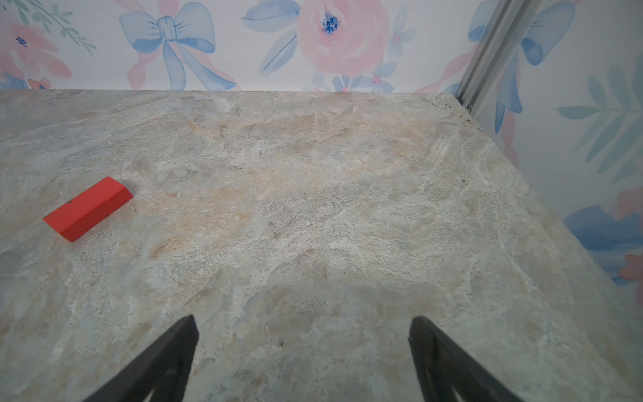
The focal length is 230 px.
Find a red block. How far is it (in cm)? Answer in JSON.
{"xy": [77, 216], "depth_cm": 20.3}
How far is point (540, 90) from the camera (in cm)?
28.3
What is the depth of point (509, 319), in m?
0.17
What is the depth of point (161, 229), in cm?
21.5
